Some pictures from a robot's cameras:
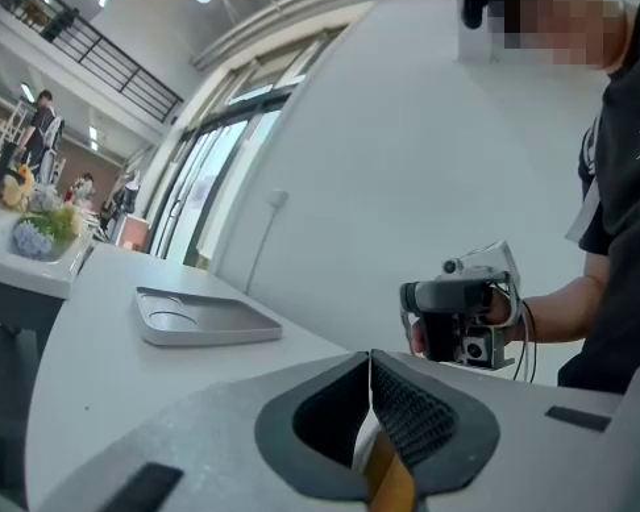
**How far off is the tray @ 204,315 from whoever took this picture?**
454 mm

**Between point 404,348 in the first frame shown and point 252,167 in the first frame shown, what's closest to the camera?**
point 404,348 in the first frame shown

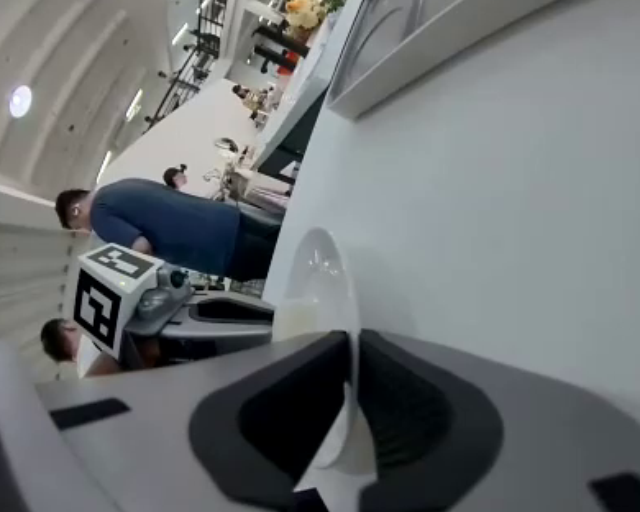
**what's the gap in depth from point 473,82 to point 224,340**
110 mm

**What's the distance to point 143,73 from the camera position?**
4457 mm

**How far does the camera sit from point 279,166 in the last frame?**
938 mm

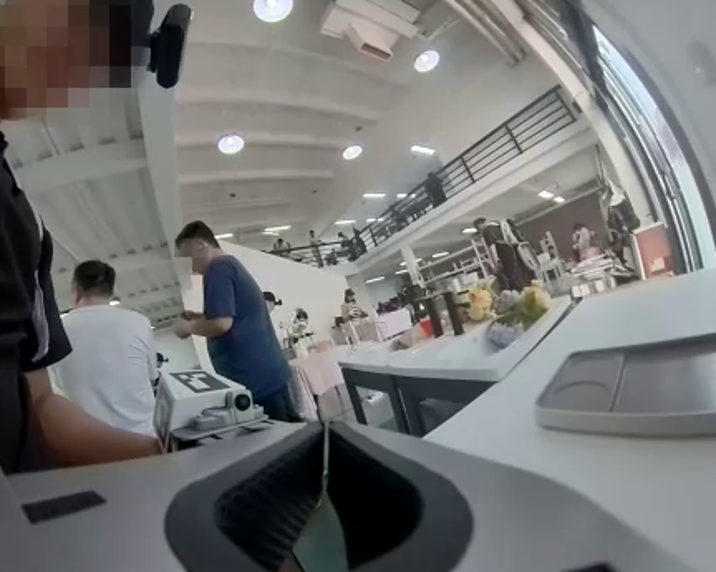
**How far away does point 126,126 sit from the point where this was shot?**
1151 mm

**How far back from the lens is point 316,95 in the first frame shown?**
1176 mm

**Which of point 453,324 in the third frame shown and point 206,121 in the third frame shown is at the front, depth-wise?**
point 453,324 in the third frame shown

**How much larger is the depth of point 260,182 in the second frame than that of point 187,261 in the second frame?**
1307 mm

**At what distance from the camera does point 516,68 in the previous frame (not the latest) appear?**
69 mm

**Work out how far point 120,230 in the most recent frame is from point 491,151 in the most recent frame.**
6329 mm

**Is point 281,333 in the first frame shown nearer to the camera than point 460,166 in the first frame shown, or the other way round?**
point 281,333 in the first frame shown

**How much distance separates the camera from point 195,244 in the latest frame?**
1189 mm

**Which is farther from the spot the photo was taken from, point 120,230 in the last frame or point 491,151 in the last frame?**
point 491,151 in the last frame

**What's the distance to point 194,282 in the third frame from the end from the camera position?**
752 mm

